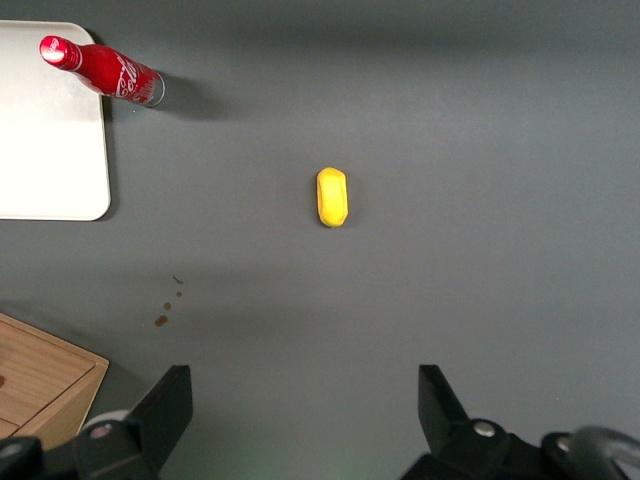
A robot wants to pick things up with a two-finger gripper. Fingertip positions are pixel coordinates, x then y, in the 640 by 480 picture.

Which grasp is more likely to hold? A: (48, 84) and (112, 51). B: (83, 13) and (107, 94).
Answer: A

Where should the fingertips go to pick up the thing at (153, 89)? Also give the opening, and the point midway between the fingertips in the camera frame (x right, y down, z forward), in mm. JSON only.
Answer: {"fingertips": [[79, 88], [93, 40]], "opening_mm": 50, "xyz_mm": [-241, -178, 386]}

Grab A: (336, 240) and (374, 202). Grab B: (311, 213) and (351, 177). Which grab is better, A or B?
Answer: B

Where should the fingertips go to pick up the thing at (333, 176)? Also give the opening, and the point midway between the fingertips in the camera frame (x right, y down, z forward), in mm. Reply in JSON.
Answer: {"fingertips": [[311, 197], [352, 195]], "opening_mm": 59, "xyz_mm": [10, -62, 551]}

